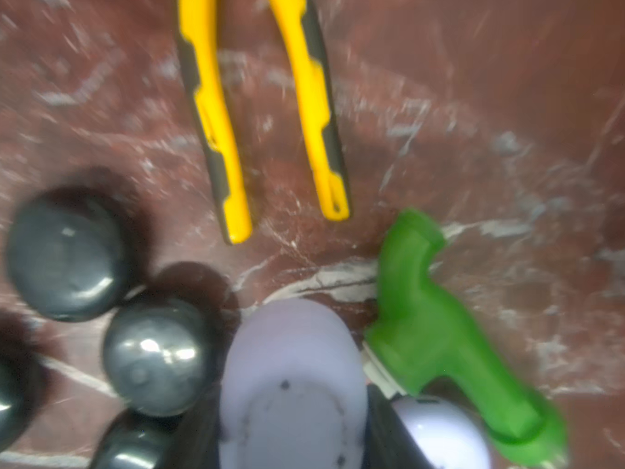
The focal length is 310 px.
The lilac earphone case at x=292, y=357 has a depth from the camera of 8 centimetres.
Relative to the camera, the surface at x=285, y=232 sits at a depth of 13 centimetres.
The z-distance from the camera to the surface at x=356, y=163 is 13 centimetres.
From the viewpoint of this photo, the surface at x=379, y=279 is 12 centimetres away.
